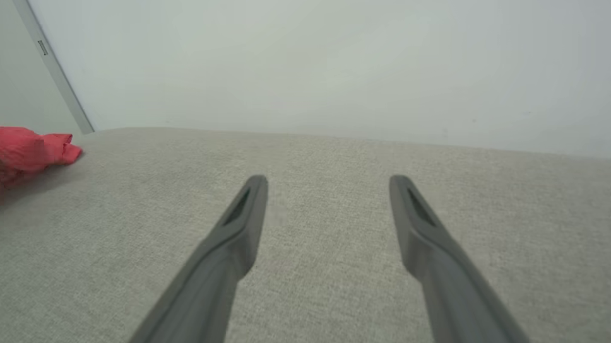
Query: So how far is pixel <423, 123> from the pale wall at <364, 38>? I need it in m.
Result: 0.166 m.
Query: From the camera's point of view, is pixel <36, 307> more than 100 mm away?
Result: Yes.
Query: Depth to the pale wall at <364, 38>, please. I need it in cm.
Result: 46.6 cm.
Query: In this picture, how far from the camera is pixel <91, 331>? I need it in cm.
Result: 19.0 cm.
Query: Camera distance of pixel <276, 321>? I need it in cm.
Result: 17.3 cm.
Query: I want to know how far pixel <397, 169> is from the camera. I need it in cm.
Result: 29.2 cm.
